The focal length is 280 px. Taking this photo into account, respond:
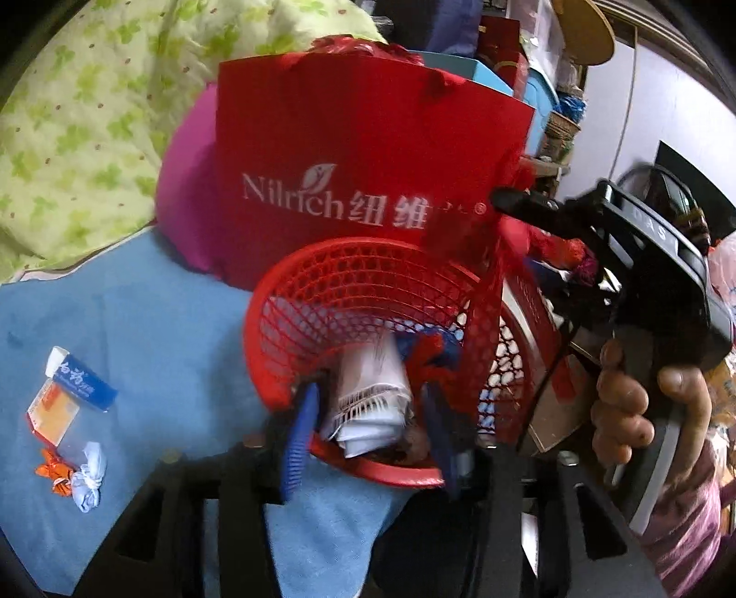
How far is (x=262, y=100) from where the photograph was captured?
0.553 ft

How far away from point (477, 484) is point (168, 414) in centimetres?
31.5

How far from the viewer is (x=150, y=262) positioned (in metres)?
0.433

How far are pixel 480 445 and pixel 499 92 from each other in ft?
0.770

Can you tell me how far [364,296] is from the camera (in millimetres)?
273

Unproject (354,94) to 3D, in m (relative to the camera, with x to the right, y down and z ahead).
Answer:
(-0.006, -0.158, 0.154)

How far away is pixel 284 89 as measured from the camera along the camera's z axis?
15.7cm

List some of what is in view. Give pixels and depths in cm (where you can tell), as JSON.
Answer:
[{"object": "orange wrapper", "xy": [53, 474]}, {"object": "red basket", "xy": [285, 331]}, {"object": "blue cloth", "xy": [152, 322], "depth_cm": 32.8}, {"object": "green flowered blanket", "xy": [78, 115]}, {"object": "red bag", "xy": [359, 152], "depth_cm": 19.2}, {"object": "orange packet", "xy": [51, 414]}]

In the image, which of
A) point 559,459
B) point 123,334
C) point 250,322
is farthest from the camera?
point 123,334

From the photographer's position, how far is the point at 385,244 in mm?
248

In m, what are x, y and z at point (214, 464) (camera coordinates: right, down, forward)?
(-0.044, 0.044, 0.066)

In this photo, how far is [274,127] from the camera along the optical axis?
7.33 inches

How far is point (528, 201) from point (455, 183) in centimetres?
11.4

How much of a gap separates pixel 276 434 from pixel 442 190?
222 mm

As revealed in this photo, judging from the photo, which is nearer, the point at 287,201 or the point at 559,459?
the point at 559,459

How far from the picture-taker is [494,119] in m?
0.164

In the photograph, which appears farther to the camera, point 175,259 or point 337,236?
point 175,259

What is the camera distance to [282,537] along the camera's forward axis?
0.182 meters
